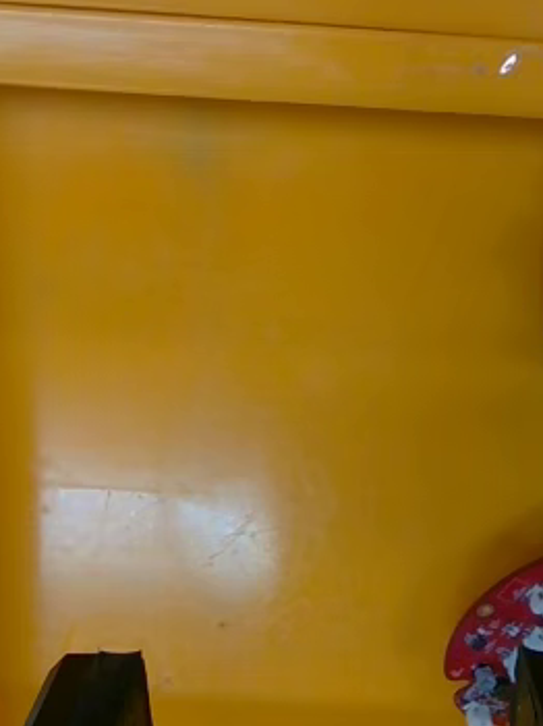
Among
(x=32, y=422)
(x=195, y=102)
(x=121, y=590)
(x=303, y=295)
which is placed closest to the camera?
(x=195, y=102)

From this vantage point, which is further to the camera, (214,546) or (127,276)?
(214,546)

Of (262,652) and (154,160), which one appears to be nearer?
(154,160)

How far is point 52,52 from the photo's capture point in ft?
0.52

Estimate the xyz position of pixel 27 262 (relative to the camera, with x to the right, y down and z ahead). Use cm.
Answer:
(-7.2, -3.0, 24.5)

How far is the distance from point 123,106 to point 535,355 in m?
0.14

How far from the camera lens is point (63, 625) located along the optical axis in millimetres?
306

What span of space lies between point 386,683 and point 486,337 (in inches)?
5.62

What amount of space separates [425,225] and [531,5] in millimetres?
89

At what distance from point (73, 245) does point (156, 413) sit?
59 millimetres

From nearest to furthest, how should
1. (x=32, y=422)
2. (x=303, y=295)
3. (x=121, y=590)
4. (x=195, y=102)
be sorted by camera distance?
(x=195, y=102)
(x=303, y=295)
(x=32, y=422)
(x=121, y=590)

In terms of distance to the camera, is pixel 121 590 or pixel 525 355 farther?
pixel 121 590

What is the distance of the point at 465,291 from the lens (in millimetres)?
239

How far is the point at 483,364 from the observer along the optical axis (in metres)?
0.25

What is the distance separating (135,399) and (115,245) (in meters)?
0.05

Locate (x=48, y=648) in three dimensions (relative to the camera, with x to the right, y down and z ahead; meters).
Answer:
(-0.080, 0.102, 0.311)

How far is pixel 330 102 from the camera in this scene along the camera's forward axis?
6.20 inches

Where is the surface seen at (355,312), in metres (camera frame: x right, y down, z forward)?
(0.025, -0.015, 0.244)

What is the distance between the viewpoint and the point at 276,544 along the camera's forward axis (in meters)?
0.28

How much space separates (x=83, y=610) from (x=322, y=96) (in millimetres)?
215

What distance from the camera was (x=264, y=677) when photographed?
0.31m

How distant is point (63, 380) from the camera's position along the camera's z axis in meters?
0.26

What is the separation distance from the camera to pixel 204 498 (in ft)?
0.91
